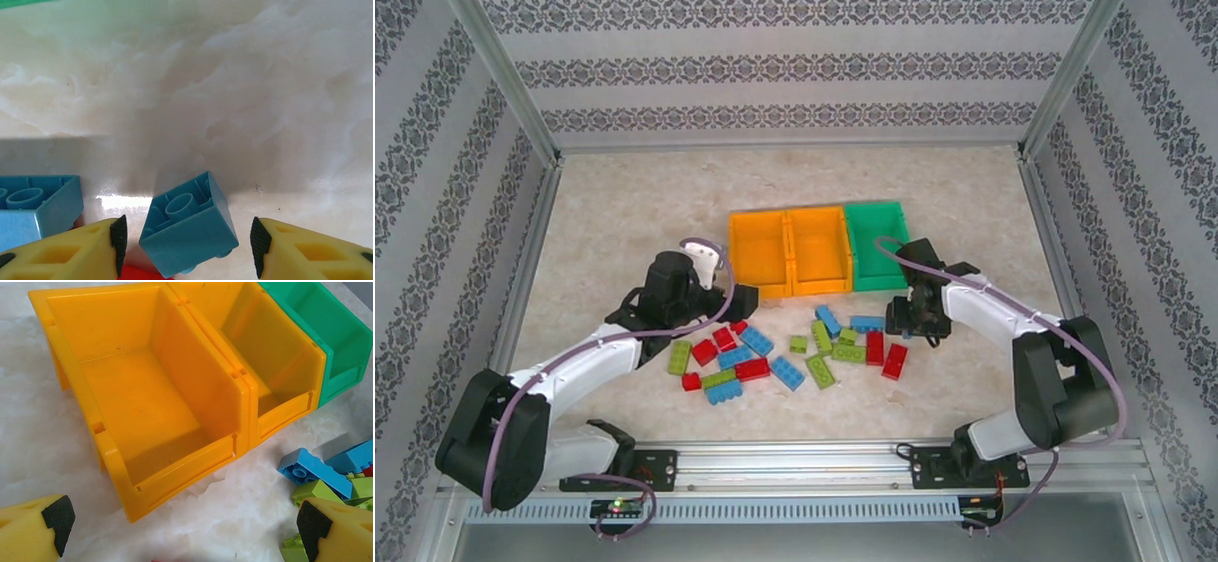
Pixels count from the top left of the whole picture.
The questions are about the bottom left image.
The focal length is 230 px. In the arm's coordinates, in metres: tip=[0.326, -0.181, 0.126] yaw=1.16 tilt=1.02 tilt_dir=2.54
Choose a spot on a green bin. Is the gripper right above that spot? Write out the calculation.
Green bin: at (344, 375)
Where the gripper would land: (142, 533)
Error right in the image ~ 0.240 m
Error up in the image ~ 0.192 m
Image right, in the arm's axes = (cos(yaw), sin(yaw)) = (cos(1.16), sin(1.16)) = (0.399, 0.917)
Image up, in the arm's axes = (-sin(yaw), cos(yaw)) = (-0.917, 0.399)
Move = error right * image right + error up * image up = 0.240 * (0.399, 0.917) + 0.192 * (-0.917, 0.399) = (-0.080, 0.297) m
Target = tip + move = (0.326, -0.181) + (-0.080, 0.297) = (0.246, 0.116) m
Distance to move = sqrt((-0.080)**2 + 0.297**2) = 0.308 m
Lined up (within 0.02 m)? 0.308 >= 0.02, so no
